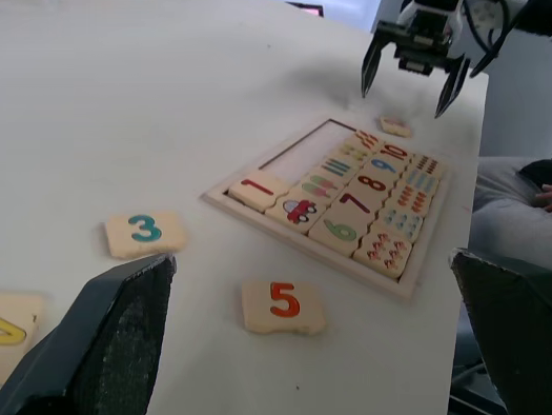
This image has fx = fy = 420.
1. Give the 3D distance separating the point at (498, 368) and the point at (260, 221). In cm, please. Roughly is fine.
About 17 centimeters.
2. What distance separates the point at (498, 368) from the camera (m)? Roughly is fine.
The camera is 0.08 meters from the point at (498, 368).
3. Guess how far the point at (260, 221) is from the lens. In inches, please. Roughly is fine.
Somewhere near 9 inches.
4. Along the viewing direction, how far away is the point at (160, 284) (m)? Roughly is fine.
Close to 0.09 meters.
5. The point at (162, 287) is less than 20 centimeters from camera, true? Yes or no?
yes
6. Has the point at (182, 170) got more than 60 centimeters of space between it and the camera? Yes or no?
no
